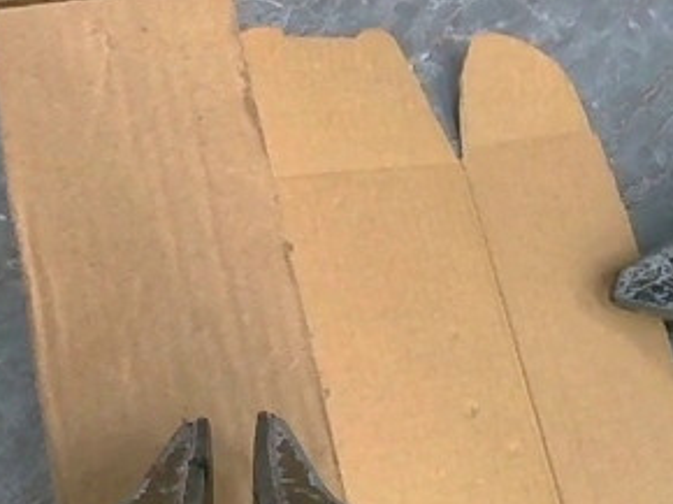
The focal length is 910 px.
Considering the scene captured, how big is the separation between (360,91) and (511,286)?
0.266 feet

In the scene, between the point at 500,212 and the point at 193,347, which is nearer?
the point at 193,347

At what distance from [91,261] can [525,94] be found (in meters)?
0.213

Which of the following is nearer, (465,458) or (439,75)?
(465,458)

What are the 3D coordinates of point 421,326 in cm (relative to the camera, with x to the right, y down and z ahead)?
(2.6, 2.3, 28.5)

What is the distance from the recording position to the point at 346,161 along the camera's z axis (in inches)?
11.72

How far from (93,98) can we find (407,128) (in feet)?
0.514

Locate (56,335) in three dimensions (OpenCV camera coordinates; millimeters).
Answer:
(-49, 15, 156)

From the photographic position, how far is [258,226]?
169 millimetres

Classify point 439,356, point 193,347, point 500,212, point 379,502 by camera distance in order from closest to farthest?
1. point 193,347
2. point 379,502
3. point 439,356
4. point 500,212

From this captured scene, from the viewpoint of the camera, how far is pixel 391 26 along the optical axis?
1.072ft

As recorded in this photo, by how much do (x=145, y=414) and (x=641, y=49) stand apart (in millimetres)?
276

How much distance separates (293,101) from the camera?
11.79 inches

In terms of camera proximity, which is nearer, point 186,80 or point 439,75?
point 186,80

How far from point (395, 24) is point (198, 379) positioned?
20.2cm

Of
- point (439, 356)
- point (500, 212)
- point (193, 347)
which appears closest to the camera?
point (193, 347)

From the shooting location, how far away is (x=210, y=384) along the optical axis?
15.9 cm

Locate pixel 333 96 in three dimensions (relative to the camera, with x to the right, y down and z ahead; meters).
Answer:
(-0.002, -0.051, 0.305)

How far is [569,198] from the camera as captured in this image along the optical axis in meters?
0.324

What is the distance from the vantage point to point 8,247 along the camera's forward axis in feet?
0.824

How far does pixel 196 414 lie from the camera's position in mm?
157

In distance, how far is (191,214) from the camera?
0.550 feet

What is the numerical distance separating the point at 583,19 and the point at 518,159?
7.3 cm
